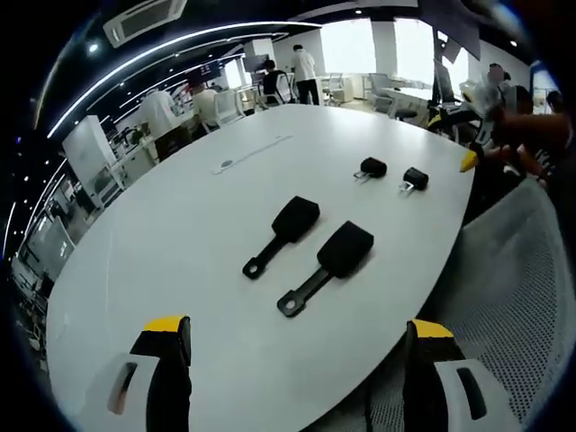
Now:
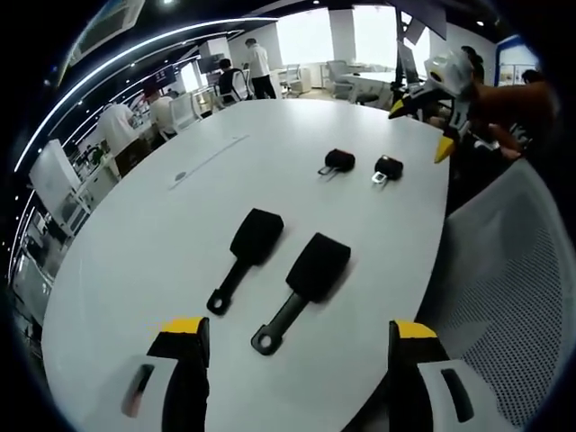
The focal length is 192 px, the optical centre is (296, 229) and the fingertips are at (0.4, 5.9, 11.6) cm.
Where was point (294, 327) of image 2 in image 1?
[317, 296]
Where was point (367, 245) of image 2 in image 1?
[390, 240]
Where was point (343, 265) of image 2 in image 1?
[366, 250]
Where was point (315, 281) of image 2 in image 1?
[341, 260]
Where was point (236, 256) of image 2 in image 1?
[275, 233]
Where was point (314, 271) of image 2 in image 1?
[341, 250]
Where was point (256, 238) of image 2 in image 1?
[294, 220]
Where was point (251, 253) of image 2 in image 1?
[289, 232]
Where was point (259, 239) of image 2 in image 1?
[297, 222]
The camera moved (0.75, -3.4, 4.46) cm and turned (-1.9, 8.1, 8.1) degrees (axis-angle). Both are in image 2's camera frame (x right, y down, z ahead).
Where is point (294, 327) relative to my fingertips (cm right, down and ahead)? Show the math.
In image 1: (317, 296)
Lens distortion: too large to triangulate
Estimated depth: about 19.7 cm
Right of the camera: about -0.3 cm
Down from the camera: about 11.0 cm
From the fingertips = (right, down, depth) - fingertips = (-0.3, 11.0, 19.7) - (0.4, 5.9, 11.6) = (-0.7, 5.1, 8.1) cm
Between the fingers? no
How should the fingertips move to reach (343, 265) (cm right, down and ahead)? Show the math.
In image 1: (366, 250)
Lens distortion: small
Corrected for the turn = (366, 250) rotated by (1.9, -8.1, -8.1) degrees = (338, 235)
Shift in y = 235 - 265 = -30 px
Pixels from centre = 235 - 229 = 6 px
Depth = (focal length * move down - pixels from centre * move ahead) / shift = (192 * (-3.4) - 6 * 4.46) / (-30) = (-652.8 - 26.76) / (-30) = -679.56 / (-30) = 22.7 cm
Right of the camera: about 5.7 cm
Down from the camera: about 4.4 cm
From the fingertips = (right, down, depth) - fingertips = (5.7, 4.4, 22.7) - (0.4, 5.9, 11.6) = (5.3, -1.5, 11.1) cm
Between the fingers? no
